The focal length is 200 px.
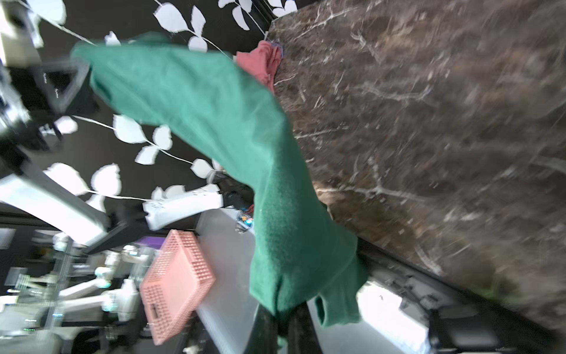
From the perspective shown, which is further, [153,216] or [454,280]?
[153,216]

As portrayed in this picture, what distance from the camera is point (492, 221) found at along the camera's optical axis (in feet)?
1.106

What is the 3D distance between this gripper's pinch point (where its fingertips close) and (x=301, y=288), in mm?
10

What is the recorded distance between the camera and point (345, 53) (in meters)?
0.614

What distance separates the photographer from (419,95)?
453 mm

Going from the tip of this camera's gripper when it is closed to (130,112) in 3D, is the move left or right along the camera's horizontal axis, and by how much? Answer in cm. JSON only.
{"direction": "left", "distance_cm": 22.1}

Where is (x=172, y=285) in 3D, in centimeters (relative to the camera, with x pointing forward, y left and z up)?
(83.5, 45.4, -41.4)

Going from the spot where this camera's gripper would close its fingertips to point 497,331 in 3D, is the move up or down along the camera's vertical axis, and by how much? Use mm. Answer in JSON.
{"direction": "down", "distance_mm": 105}

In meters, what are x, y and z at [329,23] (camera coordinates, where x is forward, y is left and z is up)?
(0.688, -0.169, 0.506)

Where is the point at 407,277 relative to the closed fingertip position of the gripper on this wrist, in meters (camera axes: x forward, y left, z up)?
(0.293, -0.249, -0.127)

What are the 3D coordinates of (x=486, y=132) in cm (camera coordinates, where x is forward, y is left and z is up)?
(36.8, -38.3, 8.3)

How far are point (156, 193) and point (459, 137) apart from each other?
3.113 feet

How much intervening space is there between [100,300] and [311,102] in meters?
1.419

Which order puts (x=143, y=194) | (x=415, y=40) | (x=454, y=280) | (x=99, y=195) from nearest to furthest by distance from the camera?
1. (x=454, y=280)
2. (x=415, y=40)
3. (x=99, y=195)
4. (x=143, y=194)

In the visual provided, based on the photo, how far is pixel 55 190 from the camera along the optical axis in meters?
0.386

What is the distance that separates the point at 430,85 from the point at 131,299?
4.864 feet

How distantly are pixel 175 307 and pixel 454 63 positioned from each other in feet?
3.690

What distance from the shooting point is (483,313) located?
0.778ft

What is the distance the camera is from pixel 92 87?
296 mm

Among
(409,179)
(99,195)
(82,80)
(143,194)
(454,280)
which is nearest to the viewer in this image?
(82,80)

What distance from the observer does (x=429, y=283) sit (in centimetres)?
36.5

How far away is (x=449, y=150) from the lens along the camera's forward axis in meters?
0.395

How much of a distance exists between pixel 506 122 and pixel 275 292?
19.91 inches

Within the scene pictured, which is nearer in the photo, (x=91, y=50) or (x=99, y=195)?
(x=91, y=50)

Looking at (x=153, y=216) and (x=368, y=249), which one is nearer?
(x=368, y=249)

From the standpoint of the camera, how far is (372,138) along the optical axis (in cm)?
49.8

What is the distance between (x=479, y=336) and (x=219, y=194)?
561 mm
